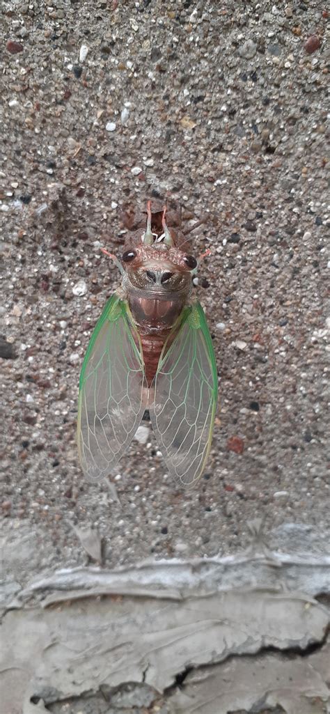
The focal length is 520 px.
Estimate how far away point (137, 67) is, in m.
0.098
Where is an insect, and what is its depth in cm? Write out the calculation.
Pixel: (150, 358)
Opposite edges: (159, 210), (176, 480)
Apparent size = √((176 − 159)² + (480 − 210)²) = 271 px
Real size ≈ 5.5 cm
Distance from the camera = focal length × real size ÷ apparent size = 520 × 5.5 ÷ 271 = 10.6 cm
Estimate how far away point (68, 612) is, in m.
0.115
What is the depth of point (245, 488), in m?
0.122
